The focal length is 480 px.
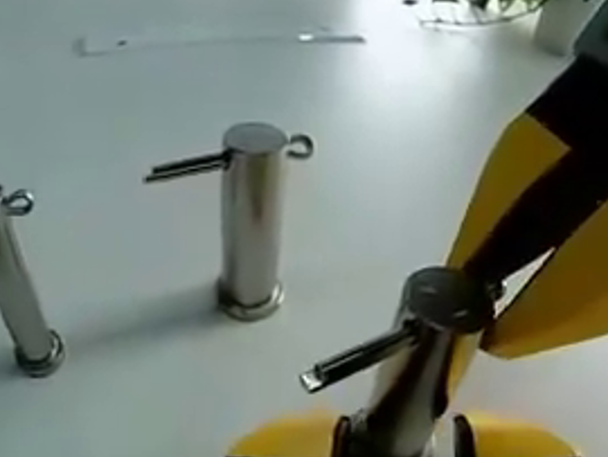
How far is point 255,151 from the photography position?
130mm

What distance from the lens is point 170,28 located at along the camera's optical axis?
1.441 ft

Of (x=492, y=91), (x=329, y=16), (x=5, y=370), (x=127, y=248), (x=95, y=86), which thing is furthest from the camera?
(x=329, y=16)

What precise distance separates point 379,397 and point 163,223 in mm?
128

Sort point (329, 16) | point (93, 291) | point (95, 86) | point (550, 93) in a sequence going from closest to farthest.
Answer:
point (550, 93), point (93, 291), point (95, 86), point (329, 16)

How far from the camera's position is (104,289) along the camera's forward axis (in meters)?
0.167

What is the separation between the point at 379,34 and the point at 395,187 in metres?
0.339

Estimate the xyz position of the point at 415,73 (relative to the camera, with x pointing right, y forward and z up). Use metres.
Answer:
(0.101, 0.417, 0.145)

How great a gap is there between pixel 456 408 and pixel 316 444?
0.072 metres

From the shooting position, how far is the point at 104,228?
0.194 meters

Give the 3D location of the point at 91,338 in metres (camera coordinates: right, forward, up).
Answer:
(-0.074, 0.149, -0.038)

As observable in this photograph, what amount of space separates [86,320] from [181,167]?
2.82 inches

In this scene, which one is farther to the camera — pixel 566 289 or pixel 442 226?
pixel 442 226

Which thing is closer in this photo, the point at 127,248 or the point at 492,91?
the point at 127,248

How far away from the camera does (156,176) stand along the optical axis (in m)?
0.125

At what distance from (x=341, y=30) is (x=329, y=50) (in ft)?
0.296

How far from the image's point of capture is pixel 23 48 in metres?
0.365

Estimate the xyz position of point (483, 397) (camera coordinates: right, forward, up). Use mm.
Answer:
(59, 147, -59)

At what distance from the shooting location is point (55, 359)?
0.447 feet

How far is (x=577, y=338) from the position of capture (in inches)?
3.31

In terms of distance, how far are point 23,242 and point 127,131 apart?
0.340 ft

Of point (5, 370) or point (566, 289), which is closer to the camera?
point (566, 289)

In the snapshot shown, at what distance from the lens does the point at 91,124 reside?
0.264m
